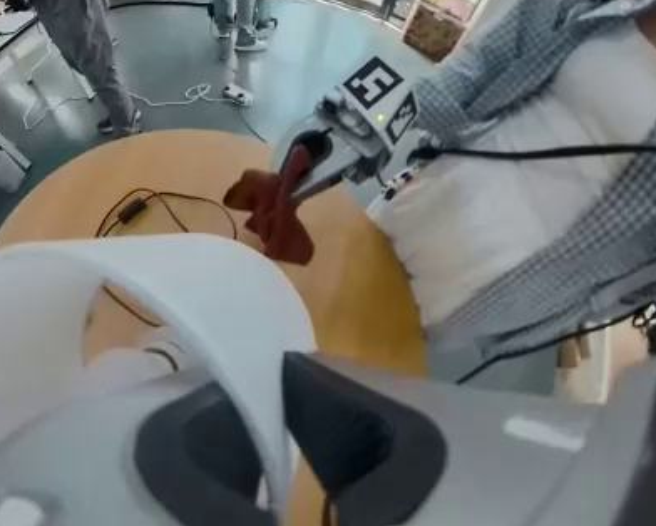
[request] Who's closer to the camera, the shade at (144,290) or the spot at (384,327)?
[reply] The shade at (144,290).
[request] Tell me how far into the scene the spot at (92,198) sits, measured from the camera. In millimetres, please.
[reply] Close to 366 millimetres.
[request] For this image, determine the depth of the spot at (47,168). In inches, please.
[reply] Roughly 35 inches from the viewpoint.
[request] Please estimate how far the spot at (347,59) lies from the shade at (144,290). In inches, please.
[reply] It's about 94 inches.
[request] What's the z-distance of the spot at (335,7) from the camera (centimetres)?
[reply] Depth: 201 centimetres.
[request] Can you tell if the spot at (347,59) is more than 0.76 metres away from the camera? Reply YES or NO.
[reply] YES
